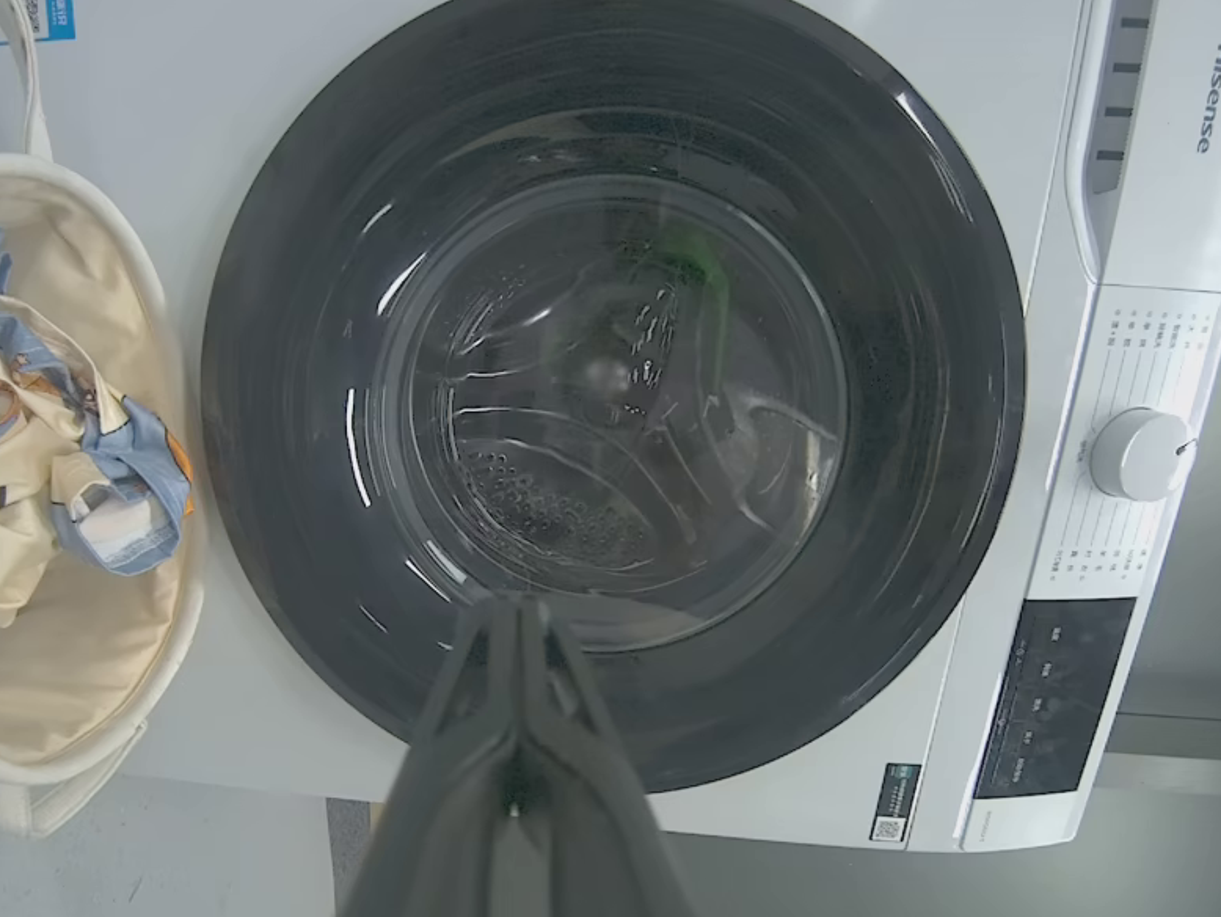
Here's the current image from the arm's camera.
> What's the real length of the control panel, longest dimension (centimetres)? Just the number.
33.7
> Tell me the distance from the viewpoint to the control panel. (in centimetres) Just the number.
50.0
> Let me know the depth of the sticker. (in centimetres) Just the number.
53.4
